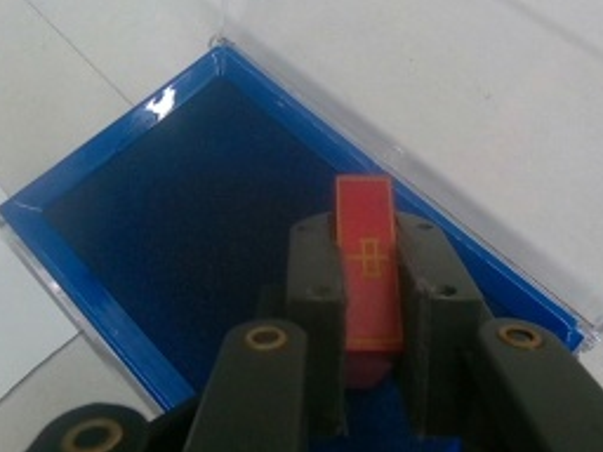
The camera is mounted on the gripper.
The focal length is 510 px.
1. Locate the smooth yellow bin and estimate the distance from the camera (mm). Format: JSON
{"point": null, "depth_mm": null}
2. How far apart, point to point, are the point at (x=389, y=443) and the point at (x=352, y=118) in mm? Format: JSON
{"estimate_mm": 100}
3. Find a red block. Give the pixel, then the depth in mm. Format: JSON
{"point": [366, 262], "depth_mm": 91}
